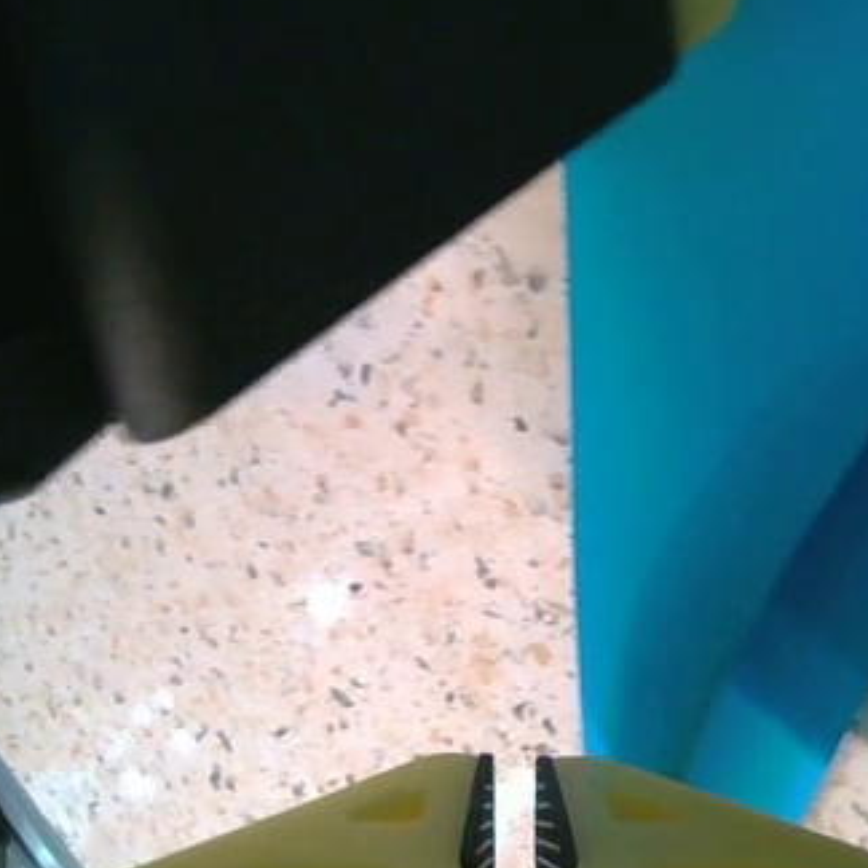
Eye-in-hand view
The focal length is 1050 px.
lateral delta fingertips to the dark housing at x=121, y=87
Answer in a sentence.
Centering the tool tip on the dark housing at x=121, y=87 calls for a sideways translation of 1.8 centimeters to the left.
